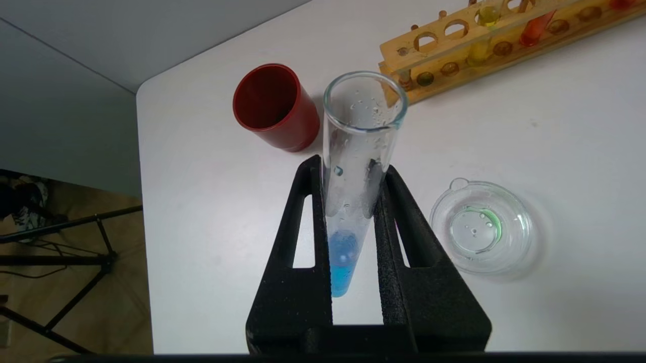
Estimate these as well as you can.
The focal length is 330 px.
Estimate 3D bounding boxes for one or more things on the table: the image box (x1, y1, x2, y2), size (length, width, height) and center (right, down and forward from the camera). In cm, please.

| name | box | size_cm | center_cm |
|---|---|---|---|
| red plastic cup | [233, 64, 319, 152] | [8.5, 8.2, 9.3] | [-4.8, -8.3, 39.7] |

